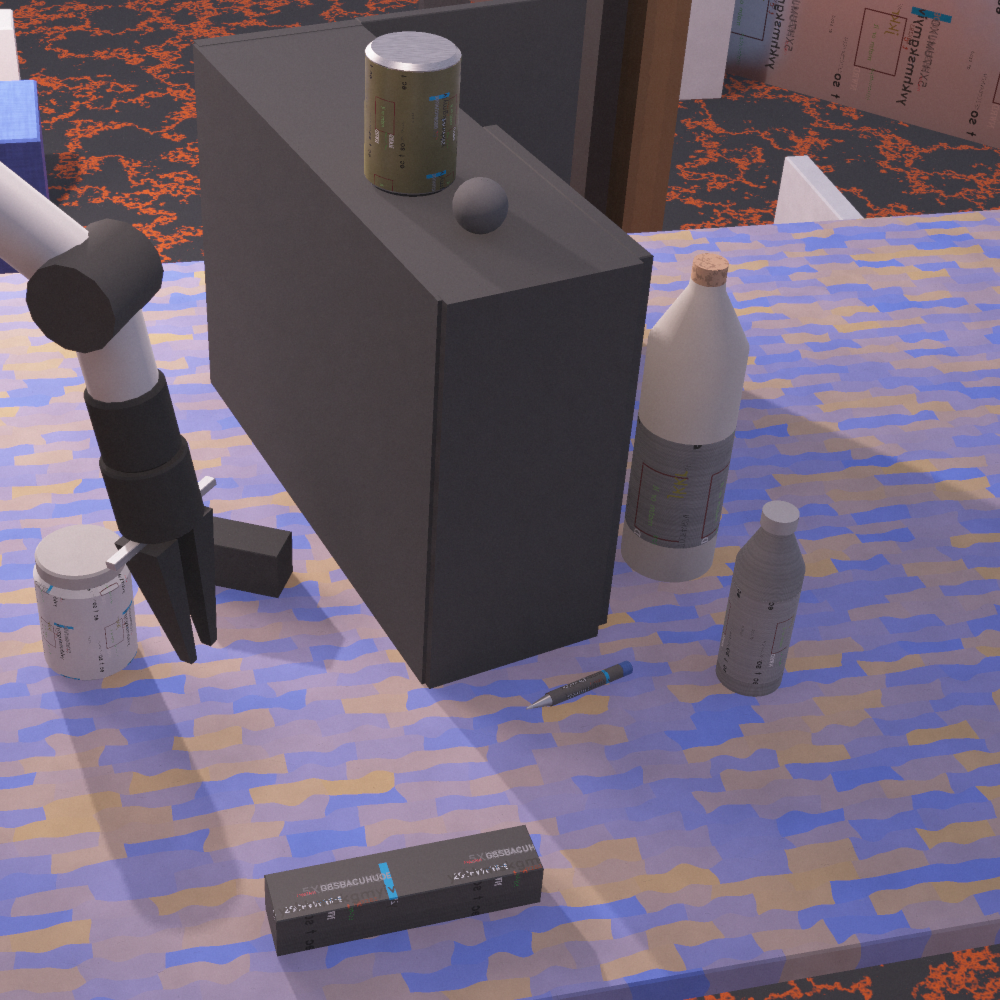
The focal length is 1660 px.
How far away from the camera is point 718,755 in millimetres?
1360

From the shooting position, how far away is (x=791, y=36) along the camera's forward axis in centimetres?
464.3

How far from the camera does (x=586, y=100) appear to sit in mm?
2640

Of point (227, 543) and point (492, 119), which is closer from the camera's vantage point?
point (227, 543)

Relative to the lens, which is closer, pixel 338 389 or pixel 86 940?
pixel 86 940

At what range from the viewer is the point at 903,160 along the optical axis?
14.383ft

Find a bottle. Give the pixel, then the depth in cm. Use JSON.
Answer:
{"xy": [762, 605], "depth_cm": 136.0}

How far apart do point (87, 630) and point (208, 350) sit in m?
0.540

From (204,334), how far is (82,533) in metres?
0.524

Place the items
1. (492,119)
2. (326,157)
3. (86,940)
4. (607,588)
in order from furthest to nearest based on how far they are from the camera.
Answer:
(492,119) > (607,588) > (326,157) > (86,940)

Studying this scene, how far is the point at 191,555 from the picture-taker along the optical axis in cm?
112.9

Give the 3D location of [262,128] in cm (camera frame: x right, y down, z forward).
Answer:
(-20.5, -32.0, 142.9)

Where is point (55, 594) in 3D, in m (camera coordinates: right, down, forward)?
(-0.356, 0.076, 1.329)

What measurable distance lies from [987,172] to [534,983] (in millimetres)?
3629

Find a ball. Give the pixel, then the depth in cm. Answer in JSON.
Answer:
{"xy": [480, 205], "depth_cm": 124.3}

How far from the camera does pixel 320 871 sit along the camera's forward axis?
3.900ft

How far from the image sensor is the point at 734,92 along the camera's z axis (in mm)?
4688

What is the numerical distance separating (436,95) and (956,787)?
0.690 metres

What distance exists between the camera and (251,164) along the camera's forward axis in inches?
58.17
